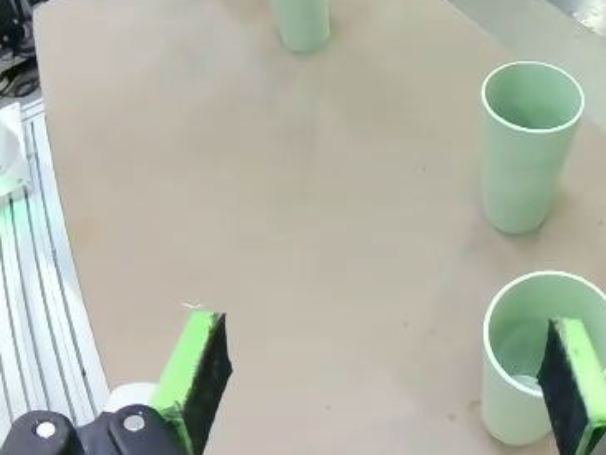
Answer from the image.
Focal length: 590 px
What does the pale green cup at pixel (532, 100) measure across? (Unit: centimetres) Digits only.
7.5
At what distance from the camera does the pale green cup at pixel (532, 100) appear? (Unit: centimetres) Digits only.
52.5
